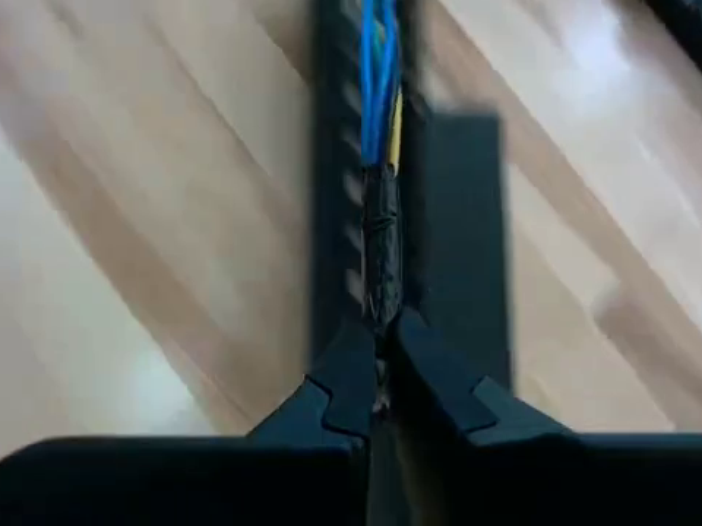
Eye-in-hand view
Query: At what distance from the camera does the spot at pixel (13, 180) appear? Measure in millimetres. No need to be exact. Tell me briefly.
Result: 222 mm from the camera.
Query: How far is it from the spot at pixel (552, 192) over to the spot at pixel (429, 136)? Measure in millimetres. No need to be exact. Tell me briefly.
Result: I get 74 mm.
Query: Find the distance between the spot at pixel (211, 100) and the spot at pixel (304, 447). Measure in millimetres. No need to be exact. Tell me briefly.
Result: That's roughly 231 mm.
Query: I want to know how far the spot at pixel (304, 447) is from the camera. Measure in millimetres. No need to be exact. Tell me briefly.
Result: The depth is 36 mm.
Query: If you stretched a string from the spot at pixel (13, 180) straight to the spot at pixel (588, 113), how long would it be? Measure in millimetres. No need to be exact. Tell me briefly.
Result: That's roughly 295 mm.
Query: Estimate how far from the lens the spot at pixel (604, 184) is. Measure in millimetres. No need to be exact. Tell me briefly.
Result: Roughly 257 mm from the viewpoint.
